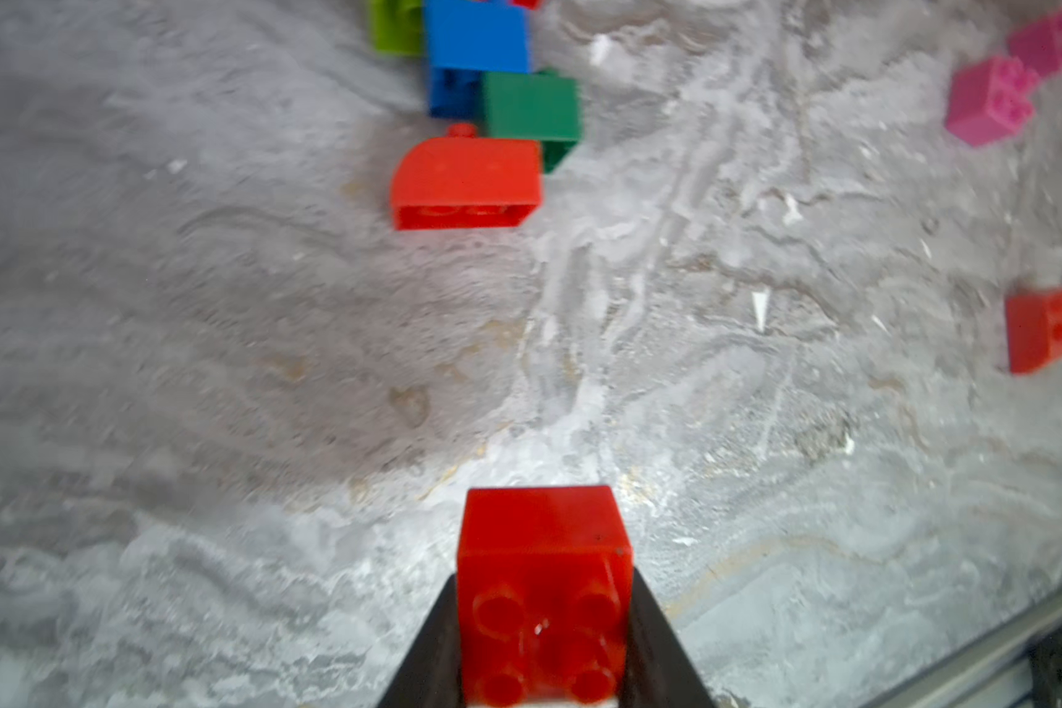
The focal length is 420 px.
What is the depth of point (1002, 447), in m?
0.266
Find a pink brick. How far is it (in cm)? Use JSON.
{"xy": [991, 108], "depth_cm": 22.1}
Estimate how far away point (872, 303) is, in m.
0.225
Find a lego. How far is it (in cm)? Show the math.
Location: (546, 567)
Endpoints: (457, 598), (630, 594)
Size in the image = √((630 − 457)² + (598 − 594)²) = 173 px
Physical size ≈ 3.0 cm
Depth = focal length × physical size ÷ size in the image = 420 × 3.0 ÷ 173 = 7.3 cm
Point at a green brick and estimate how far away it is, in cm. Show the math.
Location: (530, 103)
Endpoints: (483, 123), (579, 120)
Size in the image = √((579 − 483)² + (123 − 120)²) = 96 px
Physical size ≈ 3.2 cm
Depth = focal length × physical size ÷ size in the image = 420 × 3.2 ÷ 96 = 14.0 cm
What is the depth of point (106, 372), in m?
0.126
